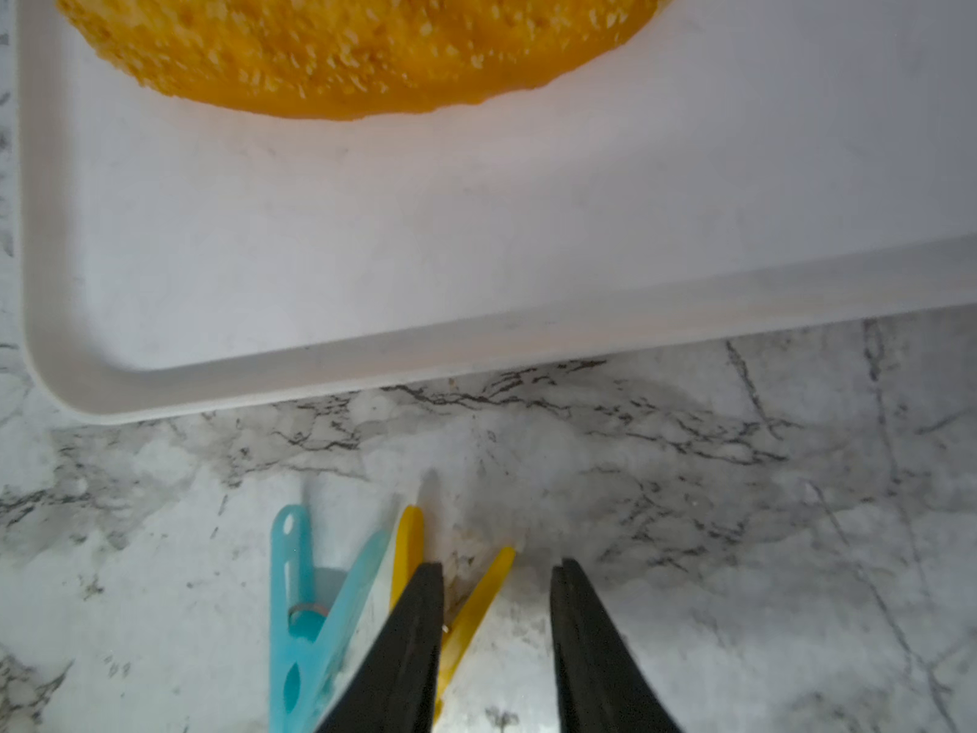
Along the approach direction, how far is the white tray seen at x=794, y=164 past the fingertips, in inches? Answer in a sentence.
Ignoring sideways offset, the white tray is ahead of the fingertips along the gripper's axis by 1.8 inches.
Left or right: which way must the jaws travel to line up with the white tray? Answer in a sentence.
With respect to the fingers, the white tray is located on the right.
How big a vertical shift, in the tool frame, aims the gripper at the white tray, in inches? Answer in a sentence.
To bring the jaws onto the white tray vertically in the wrist view, the gripper should travel 3.2 inches up.
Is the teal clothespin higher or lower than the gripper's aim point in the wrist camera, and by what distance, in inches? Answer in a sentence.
In the gripper frame, the vertical correction needed to align with the teal clothespin is 0.8 inches down.
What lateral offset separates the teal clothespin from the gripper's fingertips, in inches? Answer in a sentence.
Measured sideways from the fingers, the position of the teal clothespin is 2.0 inches left.
